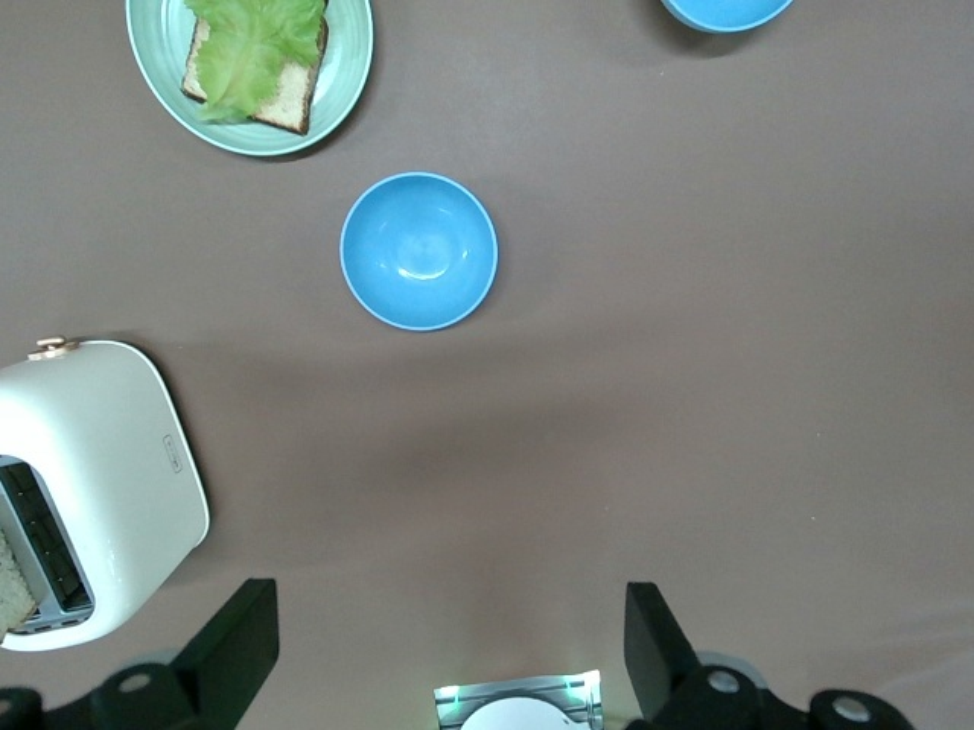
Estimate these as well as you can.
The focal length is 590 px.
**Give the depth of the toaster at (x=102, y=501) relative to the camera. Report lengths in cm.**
46.2 cm

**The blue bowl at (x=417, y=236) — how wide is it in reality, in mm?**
137 mm

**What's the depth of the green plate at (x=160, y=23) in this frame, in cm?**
49.1 cm

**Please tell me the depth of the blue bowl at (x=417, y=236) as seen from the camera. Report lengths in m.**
0.544 m

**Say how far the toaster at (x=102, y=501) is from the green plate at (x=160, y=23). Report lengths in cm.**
39.7 cm

